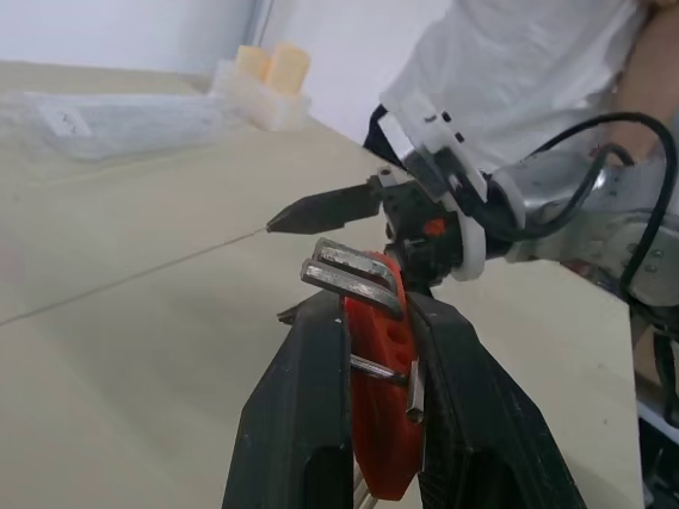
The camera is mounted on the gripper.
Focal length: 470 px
The picture puts pixel (368, 304) at a depth of 89 millimetres.
The depth of pixel (59, 188) is 384 millimetres.
Of the pair pixel (600, 101) and pixel (53, 186), the one farther out is pixel (600, 101).
The Euclidean distance from pixel (267, 73) to pixel (600, 101) measures 512 millimetres.
Pixel (267, 73) is at a depth of 723 millimetres.
Looking through the camera, pixel (627, 55) is about 693 millimetres away.
